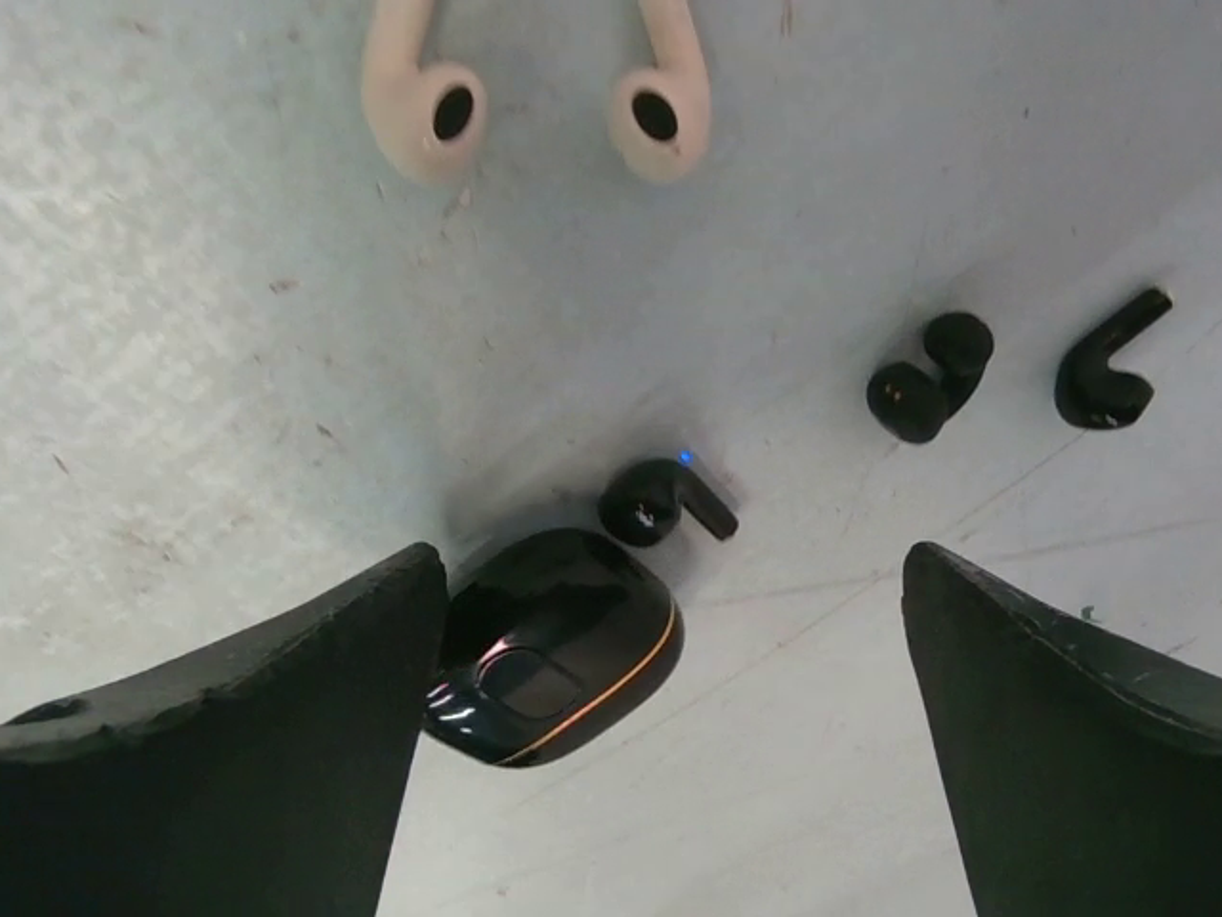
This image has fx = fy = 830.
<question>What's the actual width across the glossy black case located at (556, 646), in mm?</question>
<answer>Something like 49 millimeters.</answer>
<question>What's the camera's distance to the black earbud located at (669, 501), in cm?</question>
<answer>Around 15.4 centimeters.</answer>
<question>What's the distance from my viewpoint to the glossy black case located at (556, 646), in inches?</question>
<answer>Approximately 5.9 inches.</answer>
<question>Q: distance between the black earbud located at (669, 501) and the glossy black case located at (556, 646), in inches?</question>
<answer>roughly 1.3 inches</answer>
